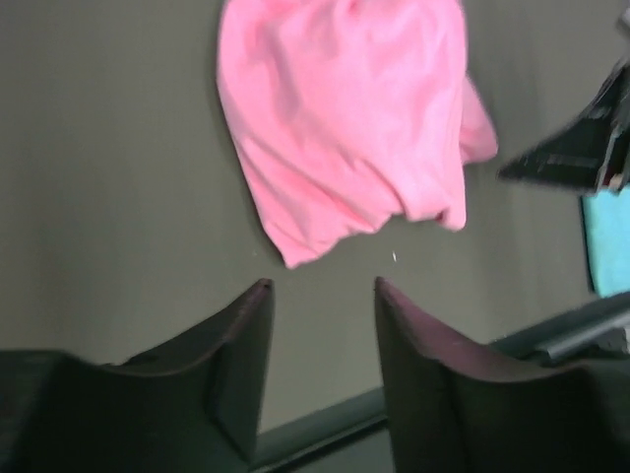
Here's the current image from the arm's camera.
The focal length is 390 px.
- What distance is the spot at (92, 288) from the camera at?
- 251 millimeters.
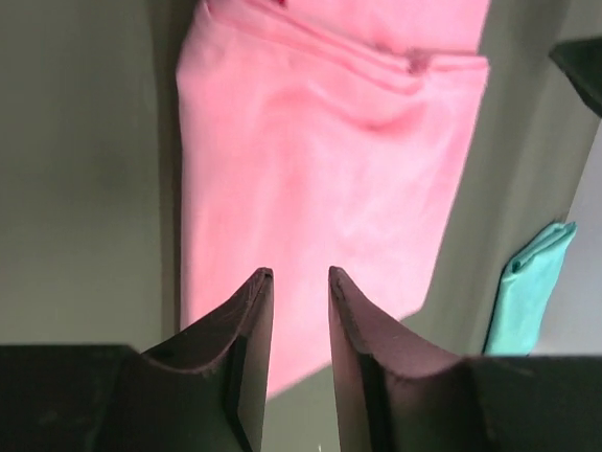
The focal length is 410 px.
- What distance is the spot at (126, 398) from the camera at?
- 37 millimeters.
